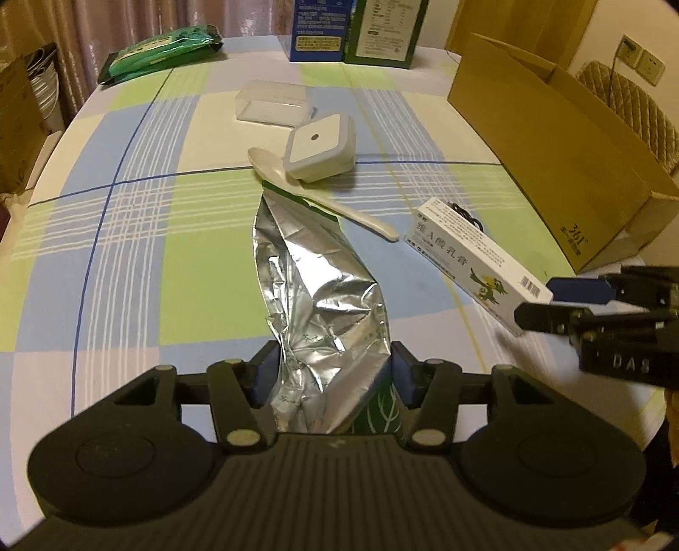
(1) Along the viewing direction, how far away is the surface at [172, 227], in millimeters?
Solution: 233 millimeters
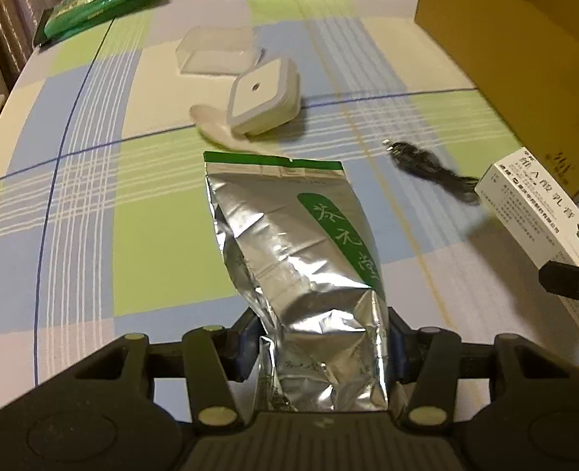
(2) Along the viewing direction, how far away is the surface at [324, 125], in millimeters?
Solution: 310 millimeters
